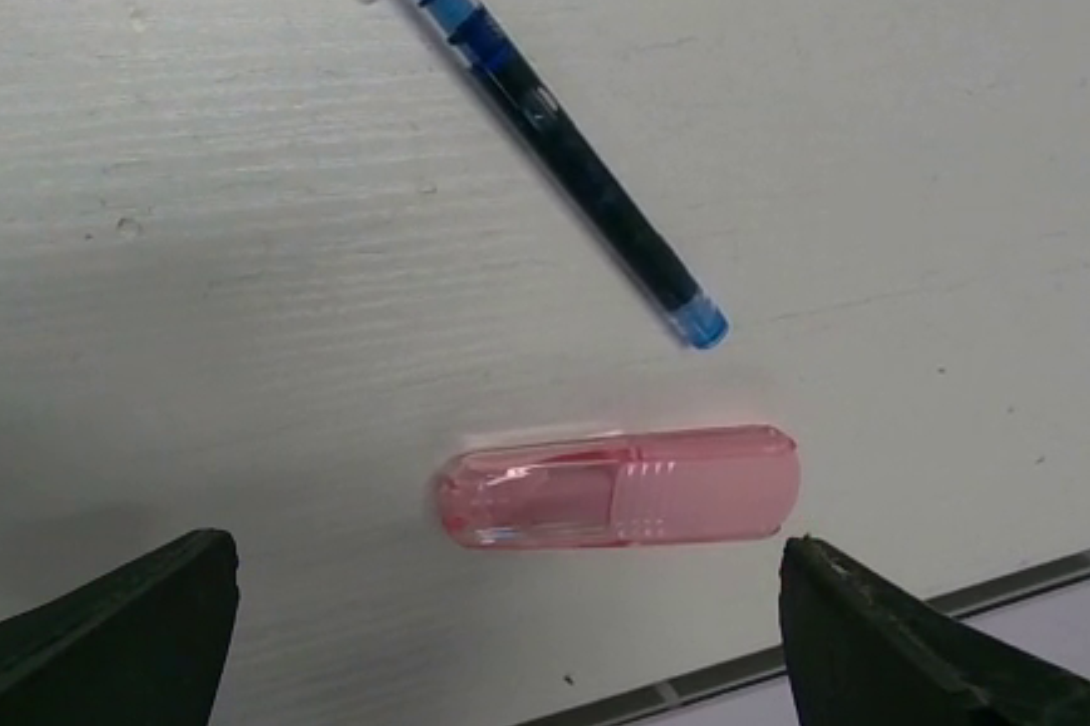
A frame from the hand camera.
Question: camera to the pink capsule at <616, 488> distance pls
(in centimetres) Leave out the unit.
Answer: 21.6

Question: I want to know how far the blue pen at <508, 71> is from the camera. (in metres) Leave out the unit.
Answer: 0.179

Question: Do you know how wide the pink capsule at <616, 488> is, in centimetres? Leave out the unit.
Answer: 2.5

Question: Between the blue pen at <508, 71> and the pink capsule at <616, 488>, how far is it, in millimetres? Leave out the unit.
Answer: 89

